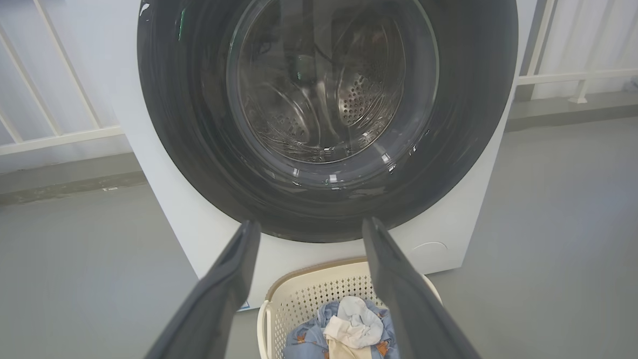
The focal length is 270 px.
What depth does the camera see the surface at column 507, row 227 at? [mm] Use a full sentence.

From the lens, the surface at column 507, row 227 is about 734 millimeters away.

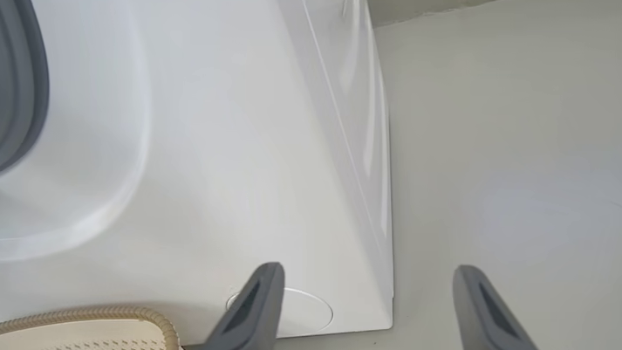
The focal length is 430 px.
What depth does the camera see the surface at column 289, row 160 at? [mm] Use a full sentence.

From the lens, the surface at column 289, row 160 is about 265 millimeters away.

